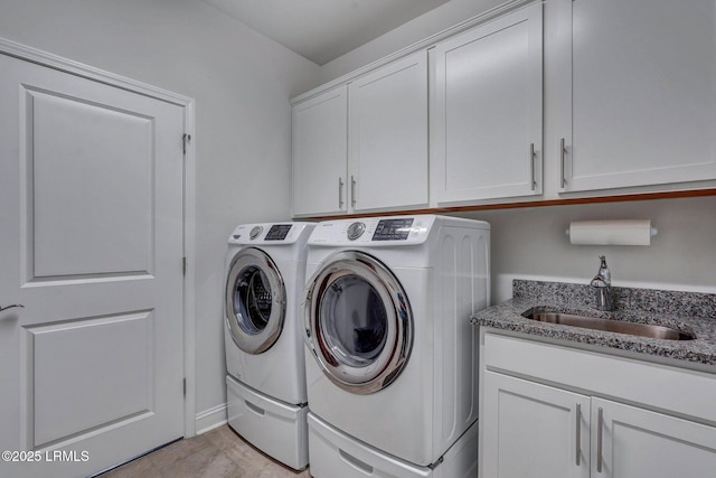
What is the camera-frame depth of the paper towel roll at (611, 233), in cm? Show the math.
Edges: (567, 232), (656, 232)
Real size parallel to the image plane ≈ 40.3 cm
Size in pixels = 656 - 567 = 89 px
Focal length ≈ 330 px
Depth = focal length · real size / size in pixels = 330 · 40.3 / 89 = 149.4 cm
